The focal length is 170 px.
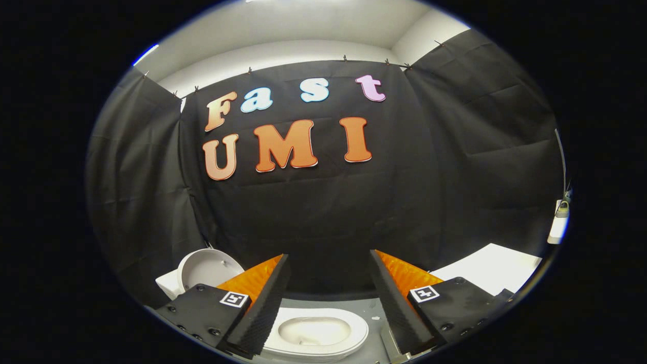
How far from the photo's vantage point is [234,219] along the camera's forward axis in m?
1.043

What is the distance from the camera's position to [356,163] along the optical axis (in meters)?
1.013

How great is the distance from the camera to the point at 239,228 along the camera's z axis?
104.6cm

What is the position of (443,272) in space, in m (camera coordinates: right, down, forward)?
(0.421, 0.359, 0.390)

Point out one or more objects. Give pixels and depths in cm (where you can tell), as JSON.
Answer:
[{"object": "black cloth wall", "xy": [323, 212], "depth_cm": 100.9}, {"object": "small square marker tag", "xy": [234, 298]}]

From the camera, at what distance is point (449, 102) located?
86.6 cm

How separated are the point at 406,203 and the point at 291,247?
0.822 meters

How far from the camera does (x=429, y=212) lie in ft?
3.111

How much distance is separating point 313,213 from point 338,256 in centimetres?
38.1

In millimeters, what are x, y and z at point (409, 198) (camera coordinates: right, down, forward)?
(550, 115, 977)

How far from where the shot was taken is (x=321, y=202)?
1.010 metres

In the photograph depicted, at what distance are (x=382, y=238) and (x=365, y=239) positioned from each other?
0.114m

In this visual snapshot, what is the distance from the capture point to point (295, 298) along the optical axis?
1066mm

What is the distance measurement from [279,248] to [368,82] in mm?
1534

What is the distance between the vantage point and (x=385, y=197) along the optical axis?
3.267 feet
